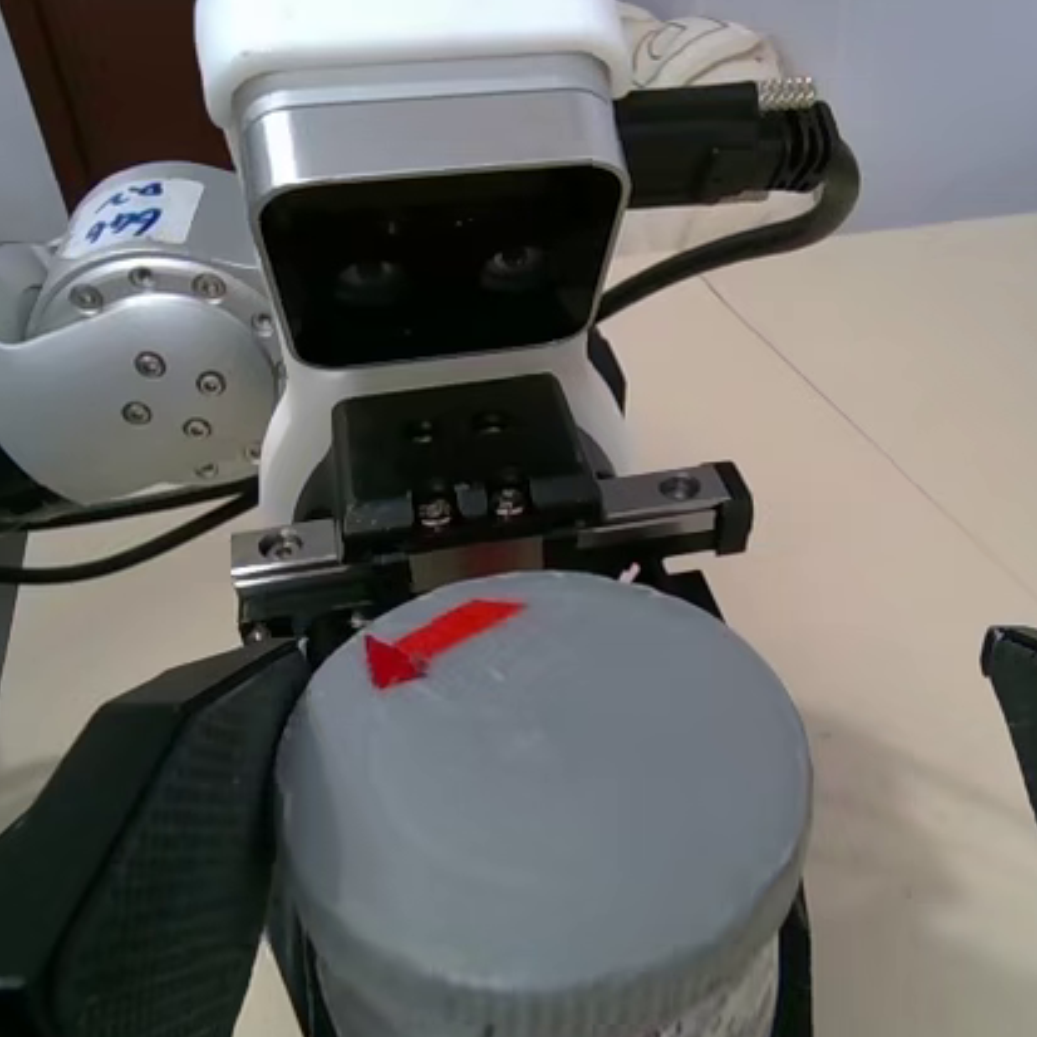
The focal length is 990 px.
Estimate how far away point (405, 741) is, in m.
0.090
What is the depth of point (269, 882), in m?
0.087
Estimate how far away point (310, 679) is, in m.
0.103
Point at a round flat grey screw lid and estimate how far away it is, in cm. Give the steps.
Position in the image: (546, 784)
Endpoints: (282, 809), (809, 809)
Size in pixels = 809 - 282 = 527 px
Real size ≈ 4.6 cm
Depth = focal length × real size / size in pixels = 990 × 4.6 / 527 = 8.6 cm
